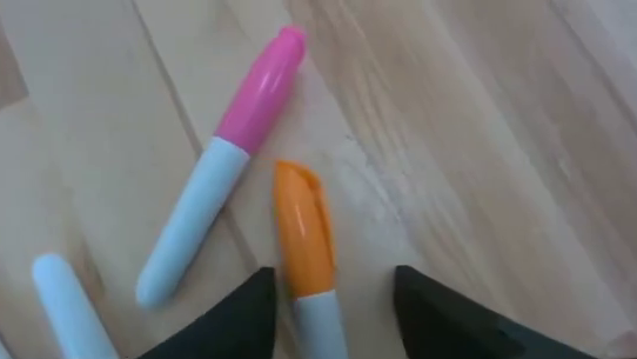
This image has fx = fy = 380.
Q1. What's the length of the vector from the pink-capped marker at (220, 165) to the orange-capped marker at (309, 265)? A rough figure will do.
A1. The pink-capped marker at (220, 165) and the orange-capped marker at (309, 265) sit about 3 centimeters from each other.

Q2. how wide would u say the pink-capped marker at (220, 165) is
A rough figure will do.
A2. The breadth of the pink-capped marker at (220, 165) is about 1 centimeter.

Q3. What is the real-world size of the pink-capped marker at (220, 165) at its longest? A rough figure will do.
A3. The maximum extent of the pink-capped marker at (220, 165) is roughly 8 centimeters.

